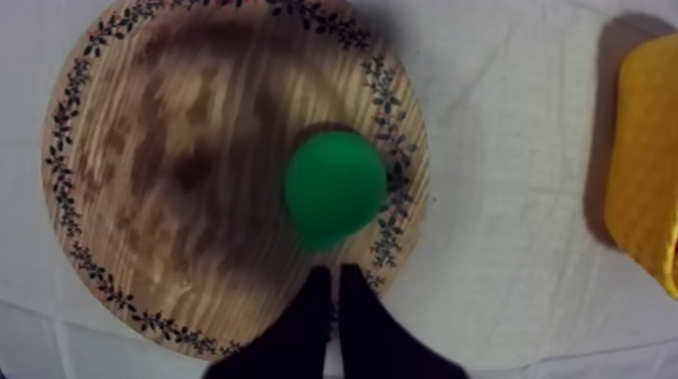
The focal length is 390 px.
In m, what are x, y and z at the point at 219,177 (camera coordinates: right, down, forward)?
(-0.092, -0.009, 0.266)

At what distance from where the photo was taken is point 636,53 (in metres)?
0.24

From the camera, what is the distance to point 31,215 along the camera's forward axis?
0.859ft

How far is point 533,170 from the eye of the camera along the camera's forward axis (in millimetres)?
284

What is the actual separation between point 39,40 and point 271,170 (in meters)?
0.23

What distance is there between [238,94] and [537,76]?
0.22 m

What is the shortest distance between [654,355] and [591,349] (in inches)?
5.25

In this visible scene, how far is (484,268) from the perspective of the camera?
0.979 ft

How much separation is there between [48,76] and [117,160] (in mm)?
101

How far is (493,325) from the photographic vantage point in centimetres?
31.1

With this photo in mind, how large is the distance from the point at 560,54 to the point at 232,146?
10.25 inches

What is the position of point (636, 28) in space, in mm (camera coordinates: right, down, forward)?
(260, -148, 265)

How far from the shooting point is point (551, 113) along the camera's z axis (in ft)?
0.91

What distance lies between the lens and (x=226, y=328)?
0.29 meters

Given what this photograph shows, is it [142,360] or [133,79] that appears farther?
[142,360]

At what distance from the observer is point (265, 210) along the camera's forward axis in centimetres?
27.3

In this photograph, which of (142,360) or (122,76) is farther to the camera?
(142,360)

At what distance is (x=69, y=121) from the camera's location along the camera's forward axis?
0.794ft

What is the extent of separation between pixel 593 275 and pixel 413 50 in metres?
0.26

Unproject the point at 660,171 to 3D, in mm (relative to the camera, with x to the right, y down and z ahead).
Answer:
(211, -13, 206)
